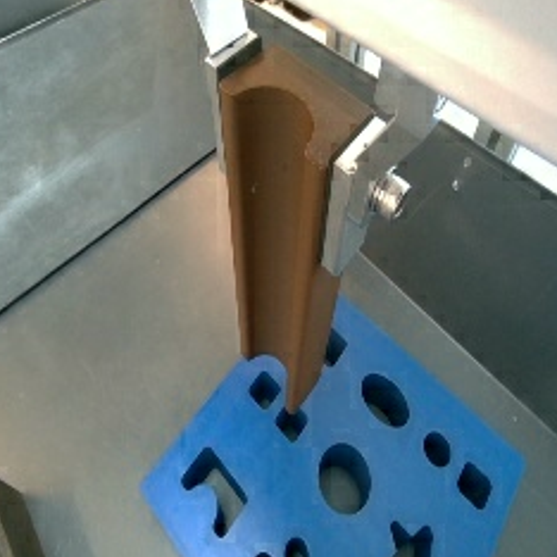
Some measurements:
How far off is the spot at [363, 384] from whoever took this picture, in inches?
13.6 inches
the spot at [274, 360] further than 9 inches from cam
Yes
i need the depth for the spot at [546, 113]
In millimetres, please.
67 millimetres
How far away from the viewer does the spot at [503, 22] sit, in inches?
2.6 inches
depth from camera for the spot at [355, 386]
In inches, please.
13.2 inches
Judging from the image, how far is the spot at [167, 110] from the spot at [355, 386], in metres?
0.393 metres
